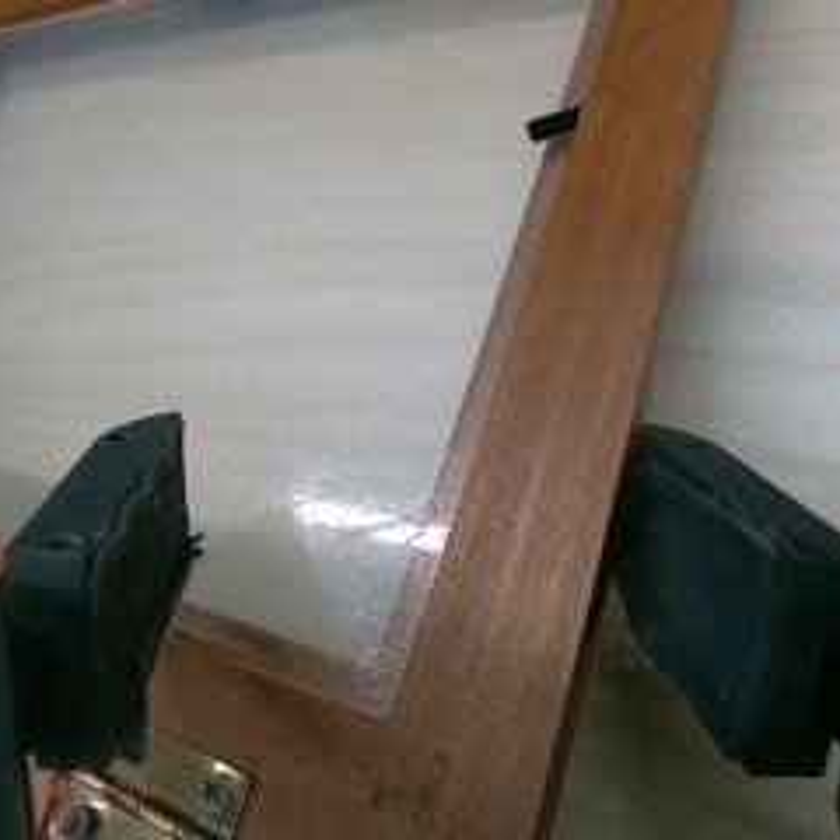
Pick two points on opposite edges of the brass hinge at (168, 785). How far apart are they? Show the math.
Actual size ≈ 2.0 cm
Opposite edges: (61, 785), (250, 785)
Apparent size = 250 - 61 = 189 px
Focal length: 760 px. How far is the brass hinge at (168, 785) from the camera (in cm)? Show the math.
Depth = focal length · actual size / apparent size = 760 · 2.0 / 189 = 8.0 cm
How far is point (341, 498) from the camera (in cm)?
14.8
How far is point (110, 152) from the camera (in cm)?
22.4
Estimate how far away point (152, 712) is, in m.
0.081
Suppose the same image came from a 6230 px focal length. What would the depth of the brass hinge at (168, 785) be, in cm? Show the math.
Depth = focal length · actual size / apparent size = 6230 · 2.0 / 189 = 65.9 cm
